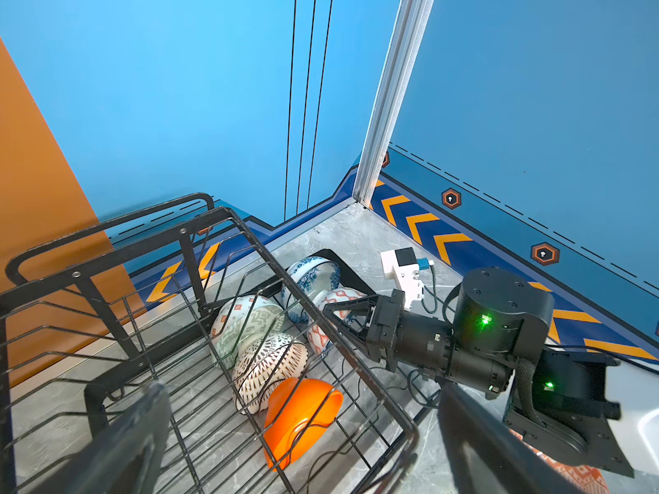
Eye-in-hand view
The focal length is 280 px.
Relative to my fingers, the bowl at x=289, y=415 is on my left.
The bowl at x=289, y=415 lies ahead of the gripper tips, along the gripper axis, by 14.4 cm.
